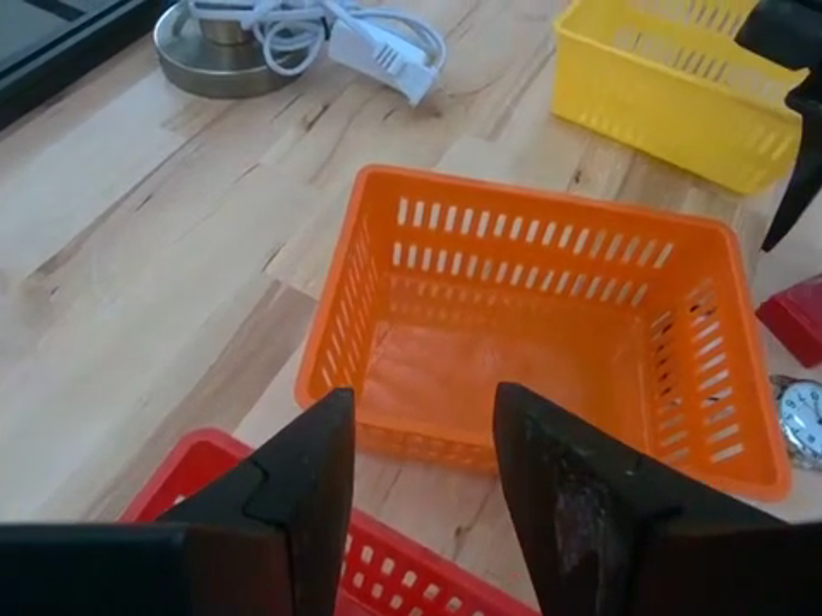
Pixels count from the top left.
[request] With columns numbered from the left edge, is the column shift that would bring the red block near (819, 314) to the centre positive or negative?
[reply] negative
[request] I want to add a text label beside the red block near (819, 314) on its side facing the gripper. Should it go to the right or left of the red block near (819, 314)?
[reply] left
